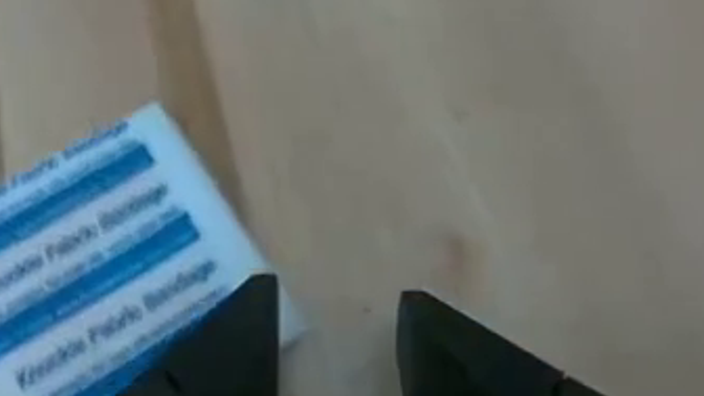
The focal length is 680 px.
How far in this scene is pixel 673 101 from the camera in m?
0.14

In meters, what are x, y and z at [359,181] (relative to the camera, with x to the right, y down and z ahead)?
(0.001, -0.003, 0.129)

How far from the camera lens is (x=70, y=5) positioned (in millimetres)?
141

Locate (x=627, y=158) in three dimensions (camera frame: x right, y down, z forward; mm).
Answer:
(52, -8, 136)

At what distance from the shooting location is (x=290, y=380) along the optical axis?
0.371 ft

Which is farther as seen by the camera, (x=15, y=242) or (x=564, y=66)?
(x=564, y=66)

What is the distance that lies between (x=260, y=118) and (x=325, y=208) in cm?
2.3

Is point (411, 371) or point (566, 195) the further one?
point (566, 195)

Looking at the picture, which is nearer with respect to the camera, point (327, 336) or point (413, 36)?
point (327, 336)

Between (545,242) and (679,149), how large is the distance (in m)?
0.03

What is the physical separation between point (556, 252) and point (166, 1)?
0.09m

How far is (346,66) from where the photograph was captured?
140 millimetres

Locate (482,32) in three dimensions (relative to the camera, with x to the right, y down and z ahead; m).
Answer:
(0.027, -0.035, 0.146)

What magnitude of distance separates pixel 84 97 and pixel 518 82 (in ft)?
0.29

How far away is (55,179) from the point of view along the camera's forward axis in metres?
0.12

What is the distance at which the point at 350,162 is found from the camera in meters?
0.13

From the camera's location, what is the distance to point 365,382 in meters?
0.11

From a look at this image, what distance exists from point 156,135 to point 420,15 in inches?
2.41

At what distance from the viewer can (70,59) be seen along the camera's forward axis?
0.14m

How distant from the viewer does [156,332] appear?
11.3cm

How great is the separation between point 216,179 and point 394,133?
1.41 inches
